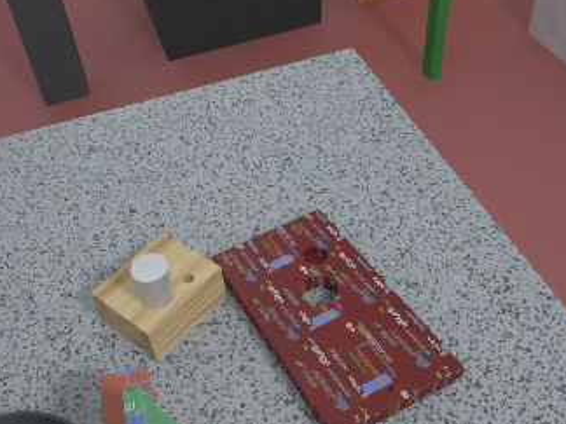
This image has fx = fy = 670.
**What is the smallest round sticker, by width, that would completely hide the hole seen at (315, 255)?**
~2.1 cm

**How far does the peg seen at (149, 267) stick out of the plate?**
~3.4 cm

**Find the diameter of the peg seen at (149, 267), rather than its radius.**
~3.0 cm

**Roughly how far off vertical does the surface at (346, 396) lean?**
~90°

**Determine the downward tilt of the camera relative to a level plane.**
~44°

